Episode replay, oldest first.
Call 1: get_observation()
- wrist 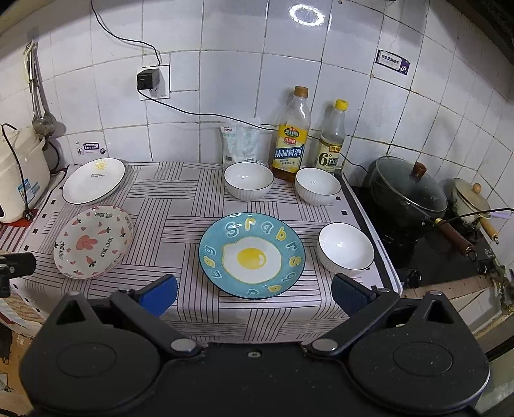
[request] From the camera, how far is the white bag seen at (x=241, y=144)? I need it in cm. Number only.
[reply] 60.4
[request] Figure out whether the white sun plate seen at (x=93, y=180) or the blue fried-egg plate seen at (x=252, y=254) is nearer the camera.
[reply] blue fried-egg plate
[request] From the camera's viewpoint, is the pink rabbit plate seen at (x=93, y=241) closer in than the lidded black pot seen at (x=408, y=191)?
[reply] yes
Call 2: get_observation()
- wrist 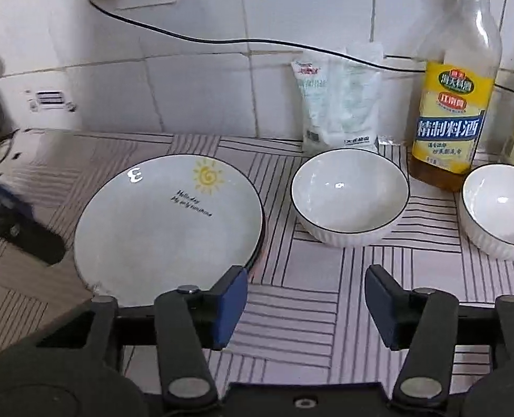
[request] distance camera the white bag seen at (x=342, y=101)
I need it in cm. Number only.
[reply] 42.2
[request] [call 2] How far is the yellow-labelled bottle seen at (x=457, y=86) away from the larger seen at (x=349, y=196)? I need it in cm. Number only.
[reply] 16.7
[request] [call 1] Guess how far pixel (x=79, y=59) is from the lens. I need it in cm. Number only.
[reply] 40.1
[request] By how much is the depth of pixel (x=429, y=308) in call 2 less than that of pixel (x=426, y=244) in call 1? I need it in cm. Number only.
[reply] 57.5
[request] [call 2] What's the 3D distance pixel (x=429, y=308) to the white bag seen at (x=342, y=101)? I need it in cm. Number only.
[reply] 37.2
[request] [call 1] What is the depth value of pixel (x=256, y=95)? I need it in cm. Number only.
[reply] 55.9
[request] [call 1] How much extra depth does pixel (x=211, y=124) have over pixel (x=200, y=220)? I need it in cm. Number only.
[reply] 9.2
